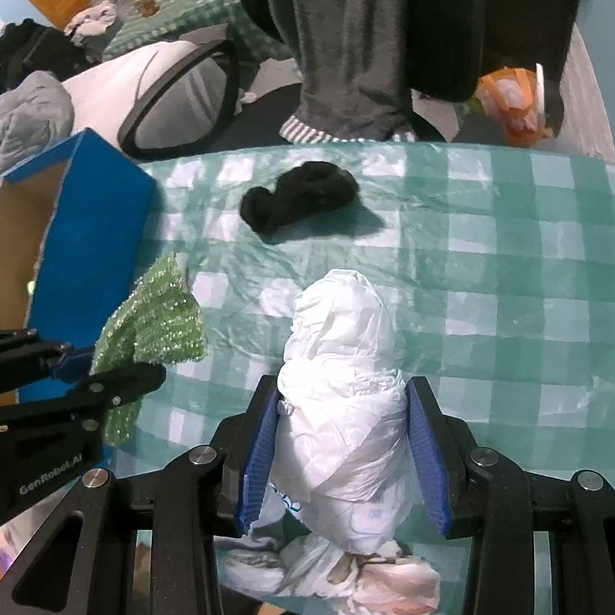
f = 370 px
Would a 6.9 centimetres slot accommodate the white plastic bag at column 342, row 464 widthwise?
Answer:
yes
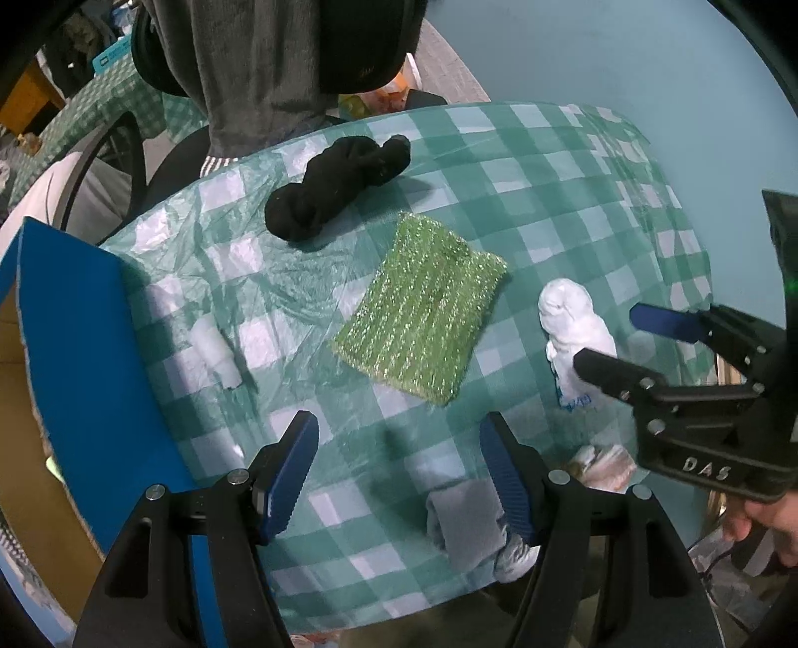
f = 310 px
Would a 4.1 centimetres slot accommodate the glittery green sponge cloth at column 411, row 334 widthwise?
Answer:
no
